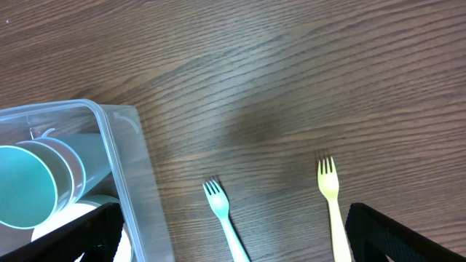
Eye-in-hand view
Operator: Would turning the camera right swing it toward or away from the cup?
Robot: away from
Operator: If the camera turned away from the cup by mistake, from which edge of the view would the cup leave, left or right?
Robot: left
